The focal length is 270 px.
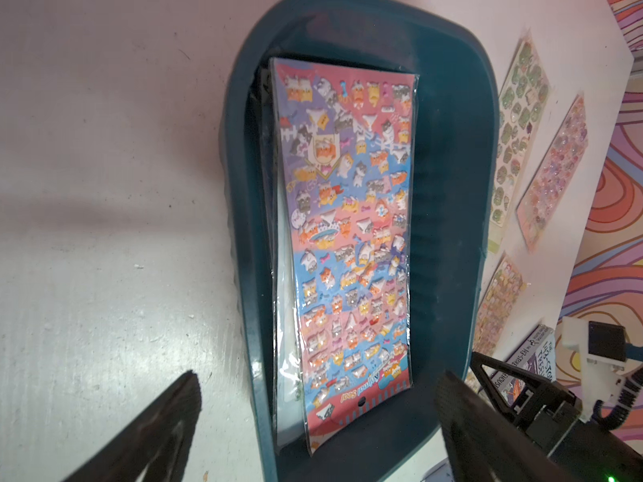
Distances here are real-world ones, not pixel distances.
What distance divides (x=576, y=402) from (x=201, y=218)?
0.383 m

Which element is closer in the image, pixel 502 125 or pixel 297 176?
pixel 297 176

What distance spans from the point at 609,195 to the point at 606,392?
1.476ft

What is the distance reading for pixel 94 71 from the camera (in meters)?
0.108

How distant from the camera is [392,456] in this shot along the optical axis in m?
0.177

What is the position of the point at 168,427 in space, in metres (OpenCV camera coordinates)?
(-0.044, 0.050, 0.076)

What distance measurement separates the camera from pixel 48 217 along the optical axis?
110mm

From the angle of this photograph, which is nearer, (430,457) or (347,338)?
(347,338)

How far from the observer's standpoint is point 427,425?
7.82 inches

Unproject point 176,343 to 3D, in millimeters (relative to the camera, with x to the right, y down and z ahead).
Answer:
(-81, 54, 150)

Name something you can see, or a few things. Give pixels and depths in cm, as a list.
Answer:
- glossy pink-blue stickers [351, 234]: 16.9 cm

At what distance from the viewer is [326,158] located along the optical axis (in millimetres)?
148

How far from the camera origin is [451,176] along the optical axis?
0.199m

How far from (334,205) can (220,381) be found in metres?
0.125

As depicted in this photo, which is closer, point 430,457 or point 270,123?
point 270,123

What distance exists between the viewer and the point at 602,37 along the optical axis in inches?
14.91

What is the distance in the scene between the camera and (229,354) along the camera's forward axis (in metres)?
0.169
